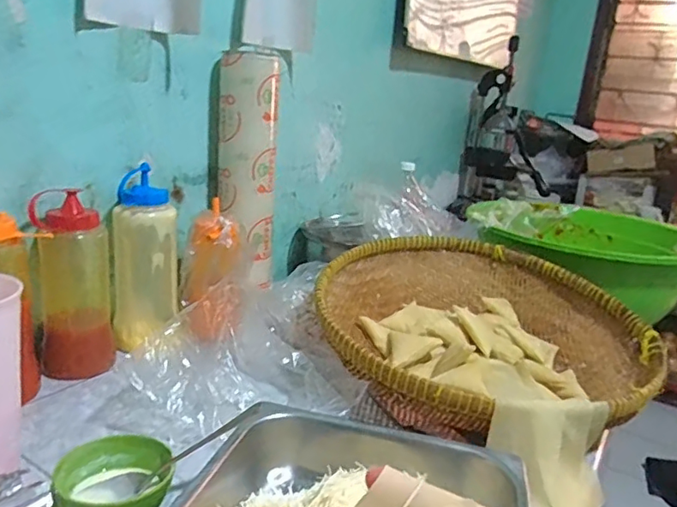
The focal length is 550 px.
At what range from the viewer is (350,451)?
0.534 metres

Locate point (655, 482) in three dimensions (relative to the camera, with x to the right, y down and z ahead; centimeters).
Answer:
(103.5, 74.9, 180.9)

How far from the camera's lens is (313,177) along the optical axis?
3.742ft

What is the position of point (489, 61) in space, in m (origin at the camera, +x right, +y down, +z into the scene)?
(0.496, -0.631, 1.817)

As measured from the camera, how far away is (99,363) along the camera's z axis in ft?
2.255

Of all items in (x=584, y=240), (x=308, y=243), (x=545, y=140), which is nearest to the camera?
(x=308, y=243)

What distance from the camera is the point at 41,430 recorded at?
22.60 inches

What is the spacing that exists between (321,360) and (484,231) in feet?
1.466

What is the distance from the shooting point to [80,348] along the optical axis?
0.677m

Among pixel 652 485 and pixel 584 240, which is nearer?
pixel 584 240

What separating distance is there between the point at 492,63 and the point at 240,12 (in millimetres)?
1172

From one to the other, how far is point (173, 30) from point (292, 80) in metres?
0.307

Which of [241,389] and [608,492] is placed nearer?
[241,389]

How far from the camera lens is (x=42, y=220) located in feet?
2.059

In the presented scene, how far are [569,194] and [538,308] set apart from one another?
172.3 centimetres

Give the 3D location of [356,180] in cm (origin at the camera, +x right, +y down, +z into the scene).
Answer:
(4.2, -16.7, 126.4)

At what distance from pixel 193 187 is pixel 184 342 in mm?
329

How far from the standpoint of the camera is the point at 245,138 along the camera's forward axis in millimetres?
836

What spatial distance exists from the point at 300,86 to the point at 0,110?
0.545 metres

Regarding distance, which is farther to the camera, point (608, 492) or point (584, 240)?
point (608, 492)

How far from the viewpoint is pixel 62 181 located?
680mm

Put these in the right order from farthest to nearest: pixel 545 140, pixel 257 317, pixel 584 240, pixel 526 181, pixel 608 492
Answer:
pixel 545 140 > pixel 526 181 > pixel 608 492 > pixel 584 240 > pixel 257 317

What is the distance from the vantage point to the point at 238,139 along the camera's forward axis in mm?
836
